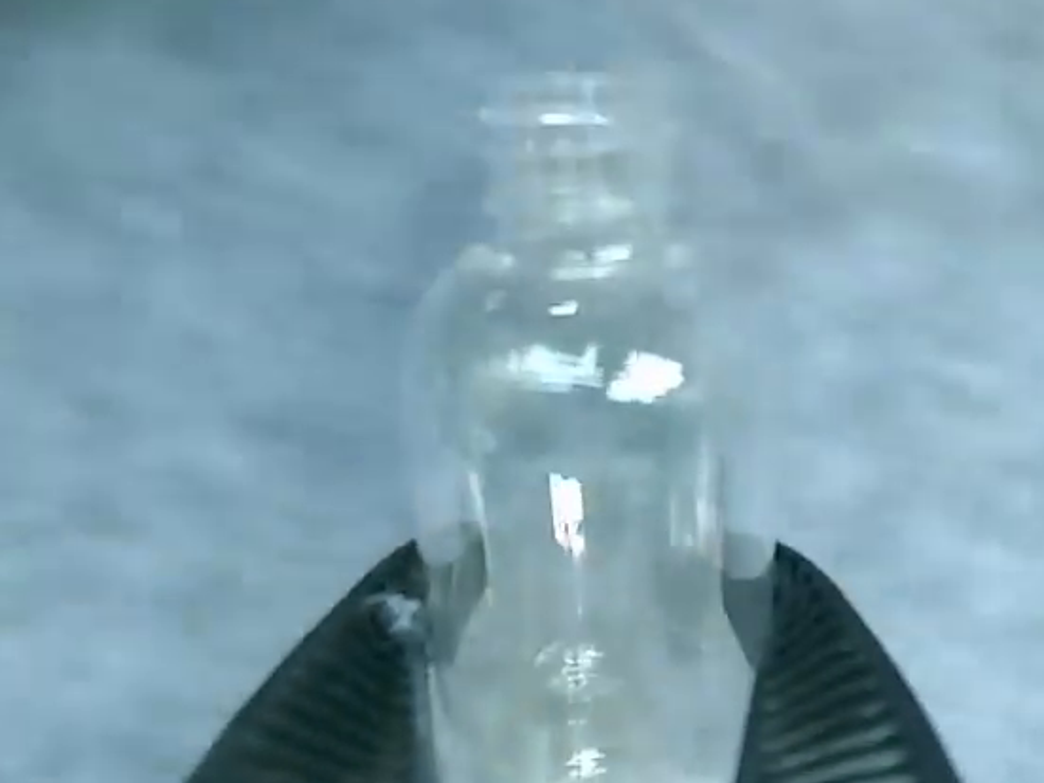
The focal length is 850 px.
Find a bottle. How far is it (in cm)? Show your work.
Pixel: (554, 376)
Edges: (449, 468), (718, 456)
Size in the image = √((718 − 449)² + (468 − 456)²) = 269 px
True size ≈ 3.6 cm
Distance from the camera = focal length × true size ÷ size in the image = 850 × 3.6 ÷ 269 = 11.4 cm
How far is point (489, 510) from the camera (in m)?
0.112
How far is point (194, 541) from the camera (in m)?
0.126
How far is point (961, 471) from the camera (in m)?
0.119
